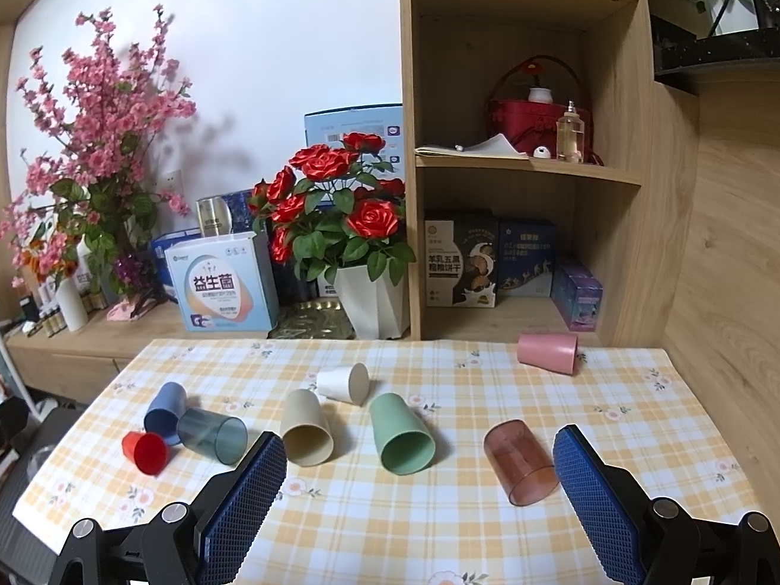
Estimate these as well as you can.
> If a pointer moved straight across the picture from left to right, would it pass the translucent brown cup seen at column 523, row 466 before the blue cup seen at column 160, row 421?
No.
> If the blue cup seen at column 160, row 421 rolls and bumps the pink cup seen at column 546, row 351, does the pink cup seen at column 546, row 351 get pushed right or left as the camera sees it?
Right.
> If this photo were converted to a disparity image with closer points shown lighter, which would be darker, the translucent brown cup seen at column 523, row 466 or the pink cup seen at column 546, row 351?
The pink cup.
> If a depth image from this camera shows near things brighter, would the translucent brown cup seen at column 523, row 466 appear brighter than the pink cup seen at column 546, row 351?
Yes.
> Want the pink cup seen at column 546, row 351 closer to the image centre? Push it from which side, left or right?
Right.
